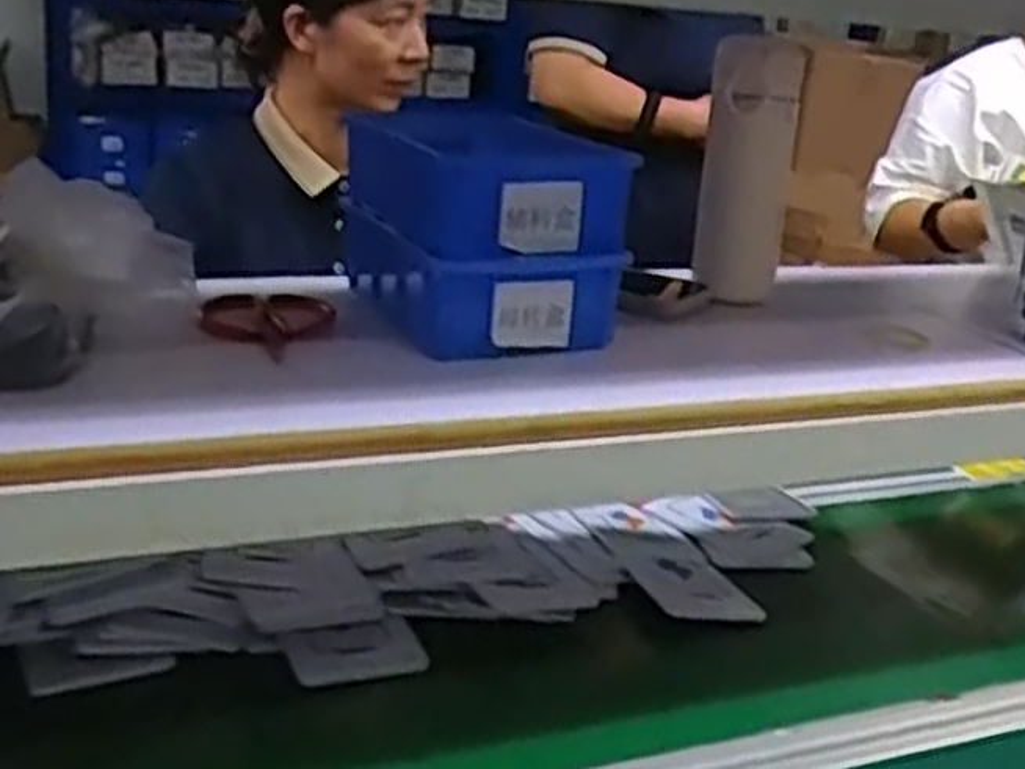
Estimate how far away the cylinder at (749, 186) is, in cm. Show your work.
Endpoints: (763, 34), (727, 303)
Real span ≈ 19.9 cm
Span in the image = √((763 − 727)² + (303 − 34)²) = 271 px
Focal length ≈ 1200 px
Distance = focal length × real span ÷ span in the image = 1200 × 19.9 ÷ 271 = 88.1 cm
